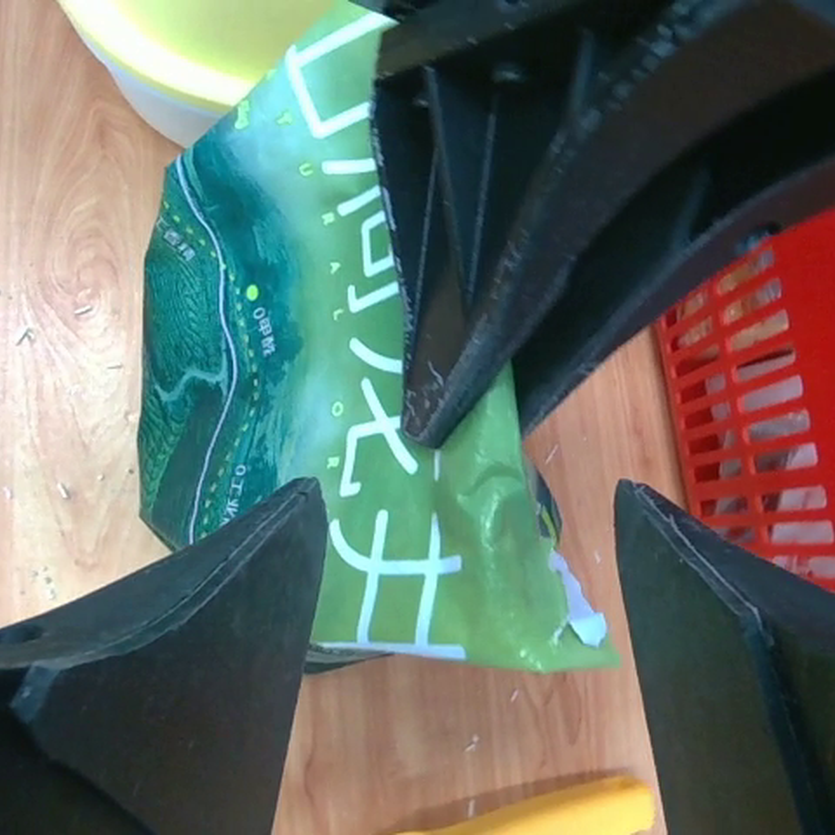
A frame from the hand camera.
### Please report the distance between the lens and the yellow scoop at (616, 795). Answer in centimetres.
34.1

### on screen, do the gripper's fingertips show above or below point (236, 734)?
above

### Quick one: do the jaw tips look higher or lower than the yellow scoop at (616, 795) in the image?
higher

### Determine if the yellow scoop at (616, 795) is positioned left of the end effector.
no

